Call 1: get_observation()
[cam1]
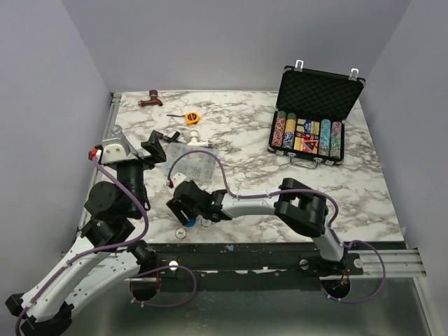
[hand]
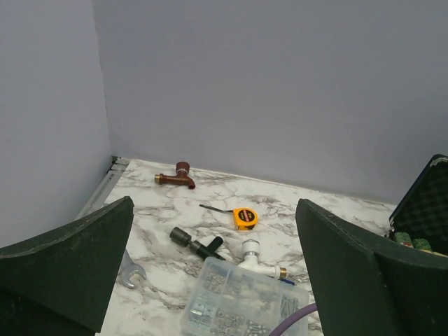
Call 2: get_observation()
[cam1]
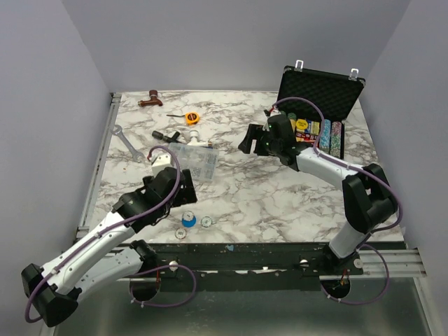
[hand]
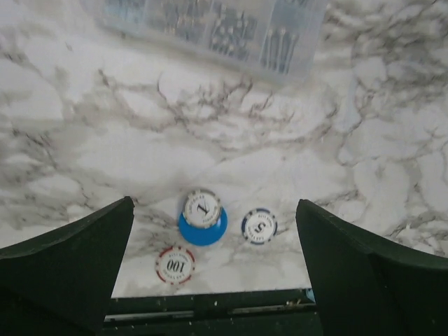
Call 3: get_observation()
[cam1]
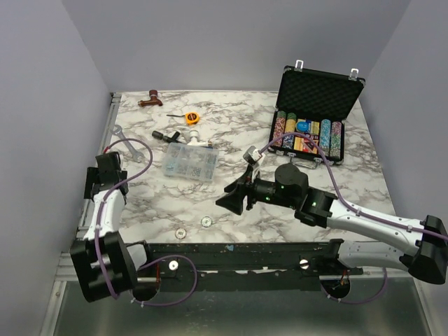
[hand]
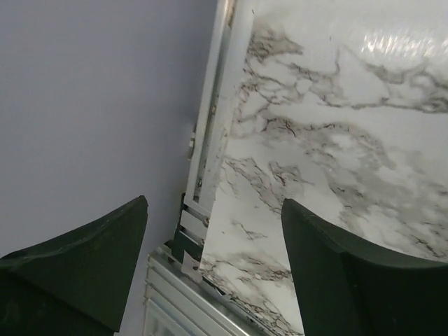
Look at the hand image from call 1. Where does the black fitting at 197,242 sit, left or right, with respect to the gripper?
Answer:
left
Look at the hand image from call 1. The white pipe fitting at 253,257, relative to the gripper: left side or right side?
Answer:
right
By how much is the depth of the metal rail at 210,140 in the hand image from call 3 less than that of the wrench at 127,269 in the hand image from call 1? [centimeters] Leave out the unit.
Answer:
25.5
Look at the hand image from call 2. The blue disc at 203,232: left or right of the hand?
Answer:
left
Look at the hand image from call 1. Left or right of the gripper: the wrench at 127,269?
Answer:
left
